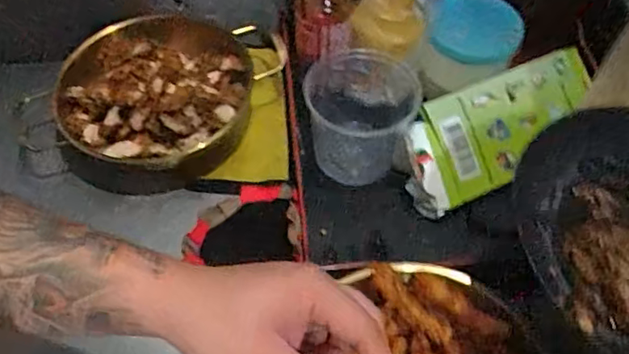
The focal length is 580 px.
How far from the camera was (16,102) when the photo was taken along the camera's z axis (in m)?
0.663

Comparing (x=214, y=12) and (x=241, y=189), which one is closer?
(x=241, y=189)

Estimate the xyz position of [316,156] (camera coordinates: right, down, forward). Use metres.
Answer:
(0.003, -0.024, 0.651)

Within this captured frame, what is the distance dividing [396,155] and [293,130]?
12.4 centimetres

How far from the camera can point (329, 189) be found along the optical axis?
654 millimetres

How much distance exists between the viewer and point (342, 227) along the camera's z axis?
2.108 feet

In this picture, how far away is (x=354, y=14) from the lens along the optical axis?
0.607 meters

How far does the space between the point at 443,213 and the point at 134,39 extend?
412 millimetres

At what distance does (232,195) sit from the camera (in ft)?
2.118

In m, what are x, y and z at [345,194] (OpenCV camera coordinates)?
(0.034, 0.020, 0.649)

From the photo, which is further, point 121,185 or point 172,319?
point 121,185

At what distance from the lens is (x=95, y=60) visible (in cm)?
68.7

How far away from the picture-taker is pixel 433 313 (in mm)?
510

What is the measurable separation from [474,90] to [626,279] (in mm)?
288

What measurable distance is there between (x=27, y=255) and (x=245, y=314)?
0.421ft

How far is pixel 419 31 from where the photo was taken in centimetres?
60.5

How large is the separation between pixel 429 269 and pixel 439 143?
14.4cm

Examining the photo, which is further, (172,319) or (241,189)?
(241,189)

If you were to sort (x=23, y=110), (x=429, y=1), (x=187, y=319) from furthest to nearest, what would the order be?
(x=23, y=110) > (x=429, y=1) > (x=187, y=319)

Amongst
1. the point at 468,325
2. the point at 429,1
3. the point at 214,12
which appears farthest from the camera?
the point at 214,12

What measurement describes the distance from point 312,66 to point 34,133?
1.055 ft

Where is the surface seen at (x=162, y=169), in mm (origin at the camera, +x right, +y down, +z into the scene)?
(-165, -8, 632)

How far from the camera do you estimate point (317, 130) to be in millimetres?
631
